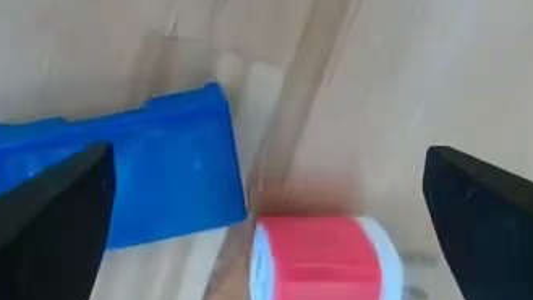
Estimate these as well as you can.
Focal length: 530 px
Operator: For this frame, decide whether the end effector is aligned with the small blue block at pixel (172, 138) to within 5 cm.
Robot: Yes.
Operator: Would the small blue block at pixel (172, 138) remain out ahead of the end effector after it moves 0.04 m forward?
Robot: No.
